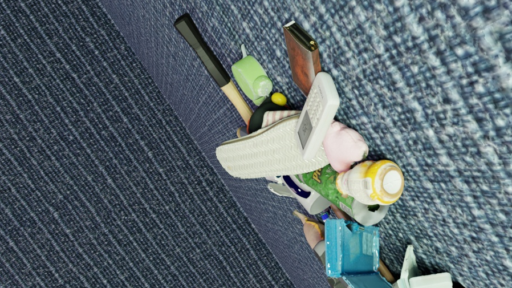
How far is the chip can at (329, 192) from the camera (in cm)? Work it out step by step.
Opposite edges: (284, 176), (388, 209)
Real size across the line of sight ≈ 18.8 cm
Size in the image = √((388 − 284)² + (209 − 176)²) = 109 px
Focal length ≈ 520 px
Depth = focal length × real size ÷ size in the image = 520 × 18.8 ÷ 109 = 89.7 cm
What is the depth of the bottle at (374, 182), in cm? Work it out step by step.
Opposite edges: (336, 182), (404, 182)
Real size across the line of sight ≈ 9.8 cm
Size in the image = 404 − 336 = 68 px
Depth = focal length × real size ÷ size in the image = 520 × 9.8 ÷ 68 = 74.9 cm
